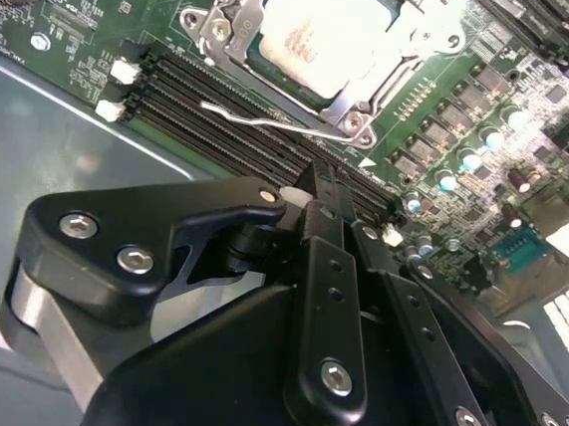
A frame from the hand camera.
lens-to-cpu cover near (378, 93) distance: 17.0 centimeters
the point at (276, 162) distance from the point at (550, 112): 12.8 centimeters
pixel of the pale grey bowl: Not in frame
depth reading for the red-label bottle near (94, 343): Not visible
